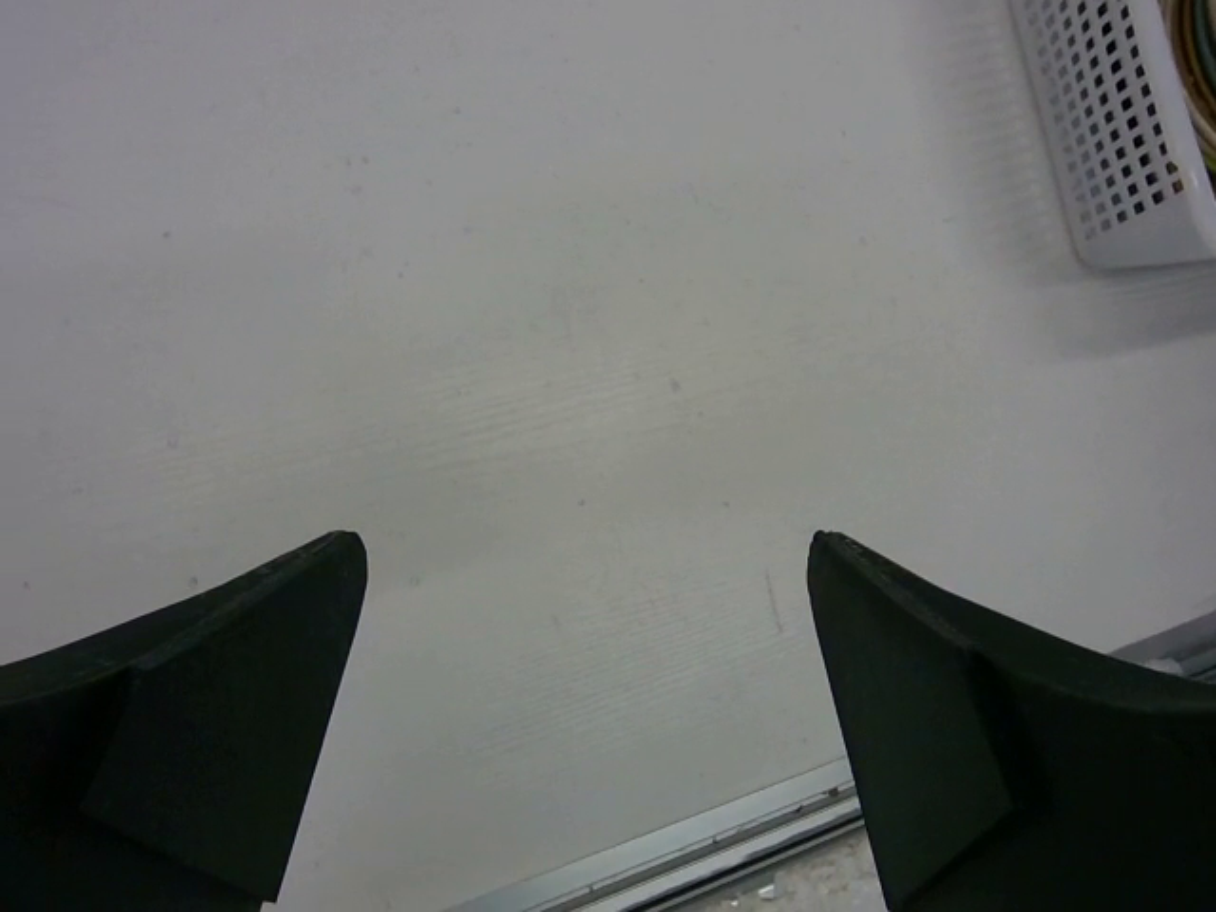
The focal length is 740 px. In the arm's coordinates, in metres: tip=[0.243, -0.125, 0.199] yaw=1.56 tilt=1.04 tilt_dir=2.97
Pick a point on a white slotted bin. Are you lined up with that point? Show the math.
White slotted bin: pixel (1133, 181)
Where the gripper would land if lowered straight down: (490, 559)
Offset right in the image ~ 0.329 m
Offset up in the image ~ 0.198 m
Image right, in the arm's axes = (cos(yaw), sin(yaw)) = (cos(1.56), sin(1.56)) = (0.011, 1.000)
Image up, in the arm's axes = (-sin(yaw), cos(yaw)) = (-1.000, 0.011)
Move = offset right * image right + offset up * image up = 0.329 * (0.011, 1.000) + 0.198 * (-1.000, 0.011) = (-0.194, 0.331) m
New position = tip + move = (0.243, -0.125) + (-0.194, 0.331) = (0.049, 0.206) m
Distance to move = sqrt((-0.194)**2 + 0.331**2) = 0.384 m
Lined up (within 0.02 m)? 0.384 >= 0.02, so no
